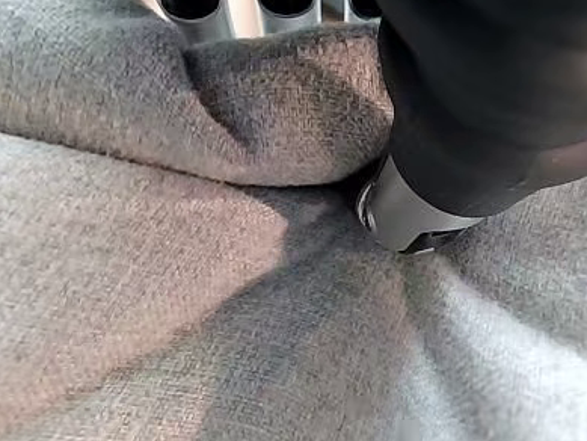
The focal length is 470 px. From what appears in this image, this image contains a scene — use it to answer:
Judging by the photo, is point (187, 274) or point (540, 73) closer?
point (540, 73)

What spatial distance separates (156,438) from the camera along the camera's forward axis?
0.082 meters

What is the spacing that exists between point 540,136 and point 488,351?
0.038 m

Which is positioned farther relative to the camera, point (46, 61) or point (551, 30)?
point (46, 61)

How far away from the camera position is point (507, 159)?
0.223ft

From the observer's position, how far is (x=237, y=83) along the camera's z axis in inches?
3.22

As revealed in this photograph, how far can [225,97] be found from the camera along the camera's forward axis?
0.082 metres

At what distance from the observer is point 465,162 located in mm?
71

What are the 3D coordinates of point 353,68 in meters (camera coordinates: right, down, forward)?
(0.011, -0.027, 0.082)

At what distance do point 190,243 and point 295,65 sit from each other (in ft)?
0.117

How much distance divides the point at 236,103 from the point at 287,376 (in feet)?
0.162

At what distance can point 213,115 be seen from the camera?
0.083 meters

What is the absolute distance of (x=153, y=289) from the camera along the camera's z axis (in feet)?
0.262

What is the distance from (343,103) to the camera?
0.082 m

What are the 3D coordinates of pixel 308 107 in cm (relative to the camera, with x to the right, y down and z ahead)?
(0.3, -2.0, 8.2)

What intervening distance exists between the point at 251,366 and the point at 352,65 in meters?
0.057

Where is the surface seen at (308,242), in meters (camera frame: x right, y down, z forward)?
(0.003, 0.004, 0.093)

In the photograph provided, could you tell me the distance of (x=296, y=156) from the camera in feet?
0.281

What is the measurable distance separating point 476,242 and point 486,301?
0.036 feet

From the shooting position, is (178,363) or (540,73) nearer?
(540,73)

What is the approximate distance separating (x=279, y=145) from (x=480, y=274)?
0.045m
